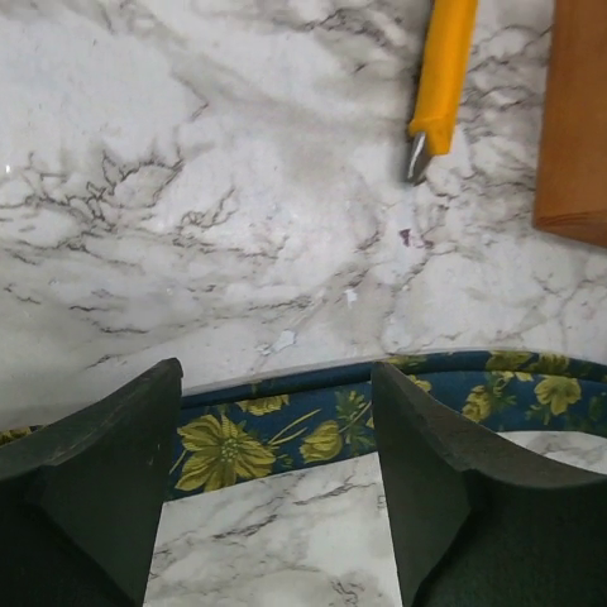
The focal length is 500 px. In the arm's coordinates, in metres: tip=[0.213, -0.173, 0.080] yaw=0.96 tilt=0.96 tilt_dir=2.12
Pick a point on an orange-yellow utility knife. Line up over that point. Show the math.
Orange-yellow utility knife: pixel (452, 24)
Going straight down, the gripper lands at: (202, 351)
Error right in the picture ≈ 0.117 m
Error up in the picture ≈ 0.155 m
Picture right, in the arm's axes = (cos(yaw), sin(yaw)) = (cos(0.96), sin(0.96)) = (0.574, 0.819)
Picture up, in the arm's axes = (-sin(yaw), cos(yaw)) = (-0.819, 0.574)
Move = error right * picture right + error up * picture up = 0.117 * (0.574, 0.819) + 0.155 * (-0.819, 0.574) = (-0.060, 0.185) m
New position = tip + move = (0.213, -0.173) + (-0.060, 0.185) = (0.153, 0.012) m
Distance to move = sqrt((-0.060)^2 + 0.185^2) = 0.194 m
Lined up before the move (within 0.02 m)? 0.194 >= 0.02, so no
